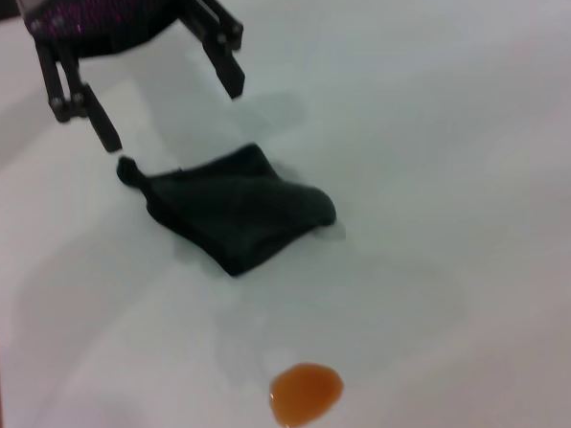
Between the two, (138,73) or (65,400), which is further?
(138,73)

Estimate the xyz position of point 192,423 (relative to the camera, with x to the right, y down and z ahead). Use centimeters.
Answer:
(-4.9, 10.9, 30.5)

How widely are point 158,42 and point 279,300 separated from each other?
346 millimetres

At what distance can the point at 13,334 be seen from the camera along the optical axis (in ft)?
1.158

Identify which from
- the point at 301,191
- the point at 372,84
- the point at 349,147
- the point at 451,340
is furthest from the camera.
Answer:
the point at 372,84

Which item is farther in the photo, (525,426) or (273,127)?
(273,127)

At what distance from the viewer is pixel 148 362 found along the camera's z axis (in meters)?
0.332

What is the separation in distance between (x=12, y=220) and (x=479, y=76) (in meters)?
0.395

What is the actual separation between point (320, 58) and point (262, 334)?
303 mm

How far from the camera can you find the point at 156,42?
1.927 ft

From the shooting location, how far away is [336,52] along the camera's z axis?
0.552m

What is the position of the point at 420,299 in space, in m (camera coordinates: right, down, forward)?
(0.081, 0.051, 0.349)

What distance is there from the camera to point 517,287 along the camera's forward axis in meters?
0.349

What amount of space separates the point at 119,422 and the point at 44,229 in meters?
0.166

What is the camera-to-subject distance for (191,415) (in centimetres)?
30.8

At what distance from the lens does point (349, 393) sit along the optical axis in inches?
12.19

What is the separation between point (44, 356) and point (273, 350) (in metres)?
0.133

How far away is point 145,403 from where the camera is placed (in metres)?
0.315

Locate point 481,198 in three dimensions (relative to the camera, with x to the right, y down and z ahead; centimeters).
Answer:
(13.6, -1.1, 40.3)

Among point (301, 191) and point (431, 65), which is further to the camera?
point (431, 65)

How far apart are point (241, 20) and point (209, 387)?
0.414 metres

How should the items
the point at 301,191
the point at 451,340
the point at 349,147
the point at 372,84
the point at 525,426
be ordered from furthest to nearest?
the point at 372,84 → the point at 349,147 → the point at 301,191 → the point at 451,340 → the point at 525,426

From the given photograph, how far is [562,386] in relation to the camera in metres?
0.305
